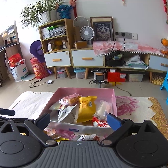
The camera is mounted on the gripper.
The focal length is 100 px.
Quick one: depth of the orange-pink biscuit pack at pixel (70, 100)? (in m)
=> 0.357
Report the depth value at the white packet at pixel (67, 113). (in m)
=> 0.279
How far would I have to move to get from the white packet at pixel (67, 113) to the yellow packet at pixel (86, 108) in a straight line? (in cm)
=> 7.1
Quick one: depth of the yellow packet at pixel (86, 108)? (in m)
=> 0.317
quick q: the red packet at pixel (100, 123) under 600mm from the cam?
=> Yes.
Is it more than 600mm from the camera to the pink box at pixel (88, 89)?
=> No.
